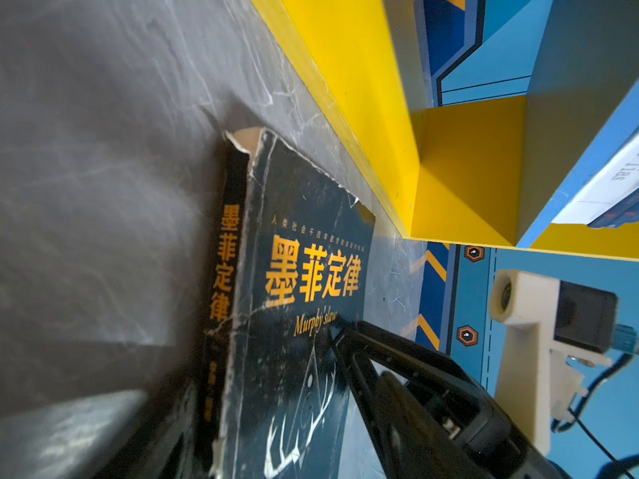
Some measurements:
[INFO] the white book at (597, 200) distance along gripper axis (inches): 4.6
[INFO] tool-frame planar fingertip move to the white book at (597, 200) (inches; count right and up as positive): [+8.7, +0.9]
